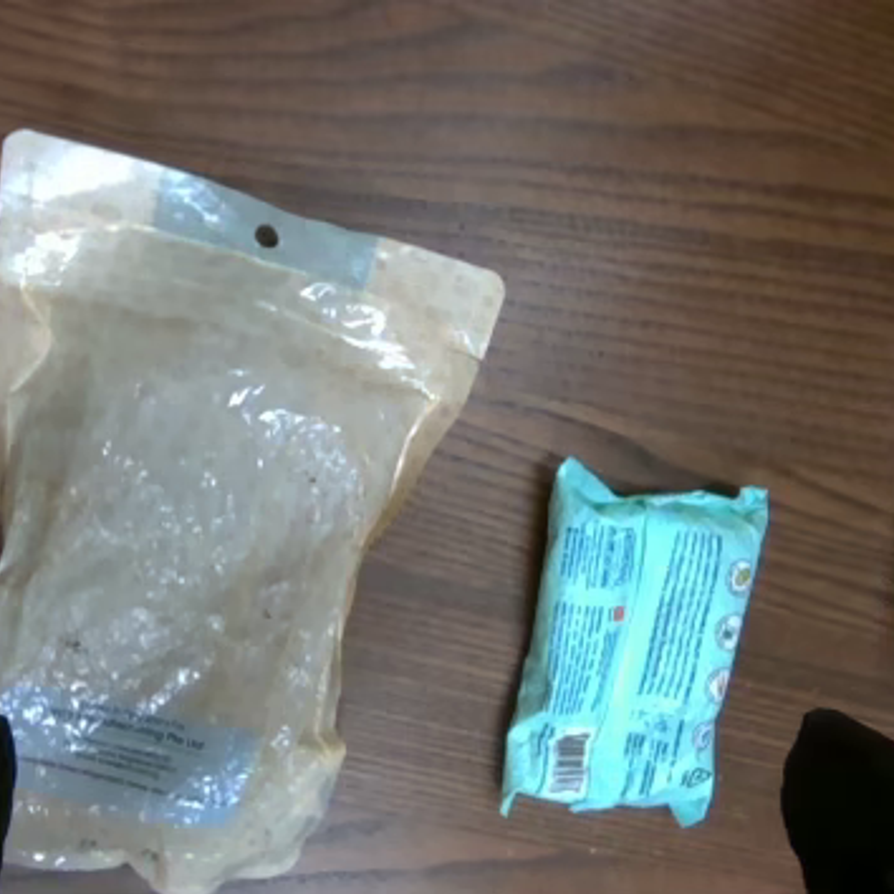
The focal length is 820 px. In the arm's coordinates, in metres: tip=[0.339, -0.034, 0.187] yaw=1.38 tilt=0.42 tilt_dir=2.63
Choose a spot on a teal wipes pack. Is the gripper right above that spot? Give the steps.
Teal wipes pack: pixel (652, 554)
Going straight down, the gripper lands at: (310, 536)
Gap right in the image ≈ 0.115 m
Gap up in the image ≈ -0.008 m
Image right, in the arm's axes = (cos(yaw), sin(yaw)) = (cos(1.38), sin(1.38)) = (0.190, 0.982)
Image up, in the arm's axes = (-sin(yaw), cos(yaw)) = (-0.982, 0.190)
Move = gap right × image right + gap up × image up = 0.115 × (0.190, 0.982) + (-0.008) × (-0.982, 0.190) = (0.030, 0.111) m
New position = tip + move = (0.339, -0.034) + (0.030, 0.111) = (0.369, 0.077) m
Distance to move = √(0.030² + 0.111²) = 0.115 m
Lined up (within 0.02 m)? 0.115 ≥ 0.02, so no
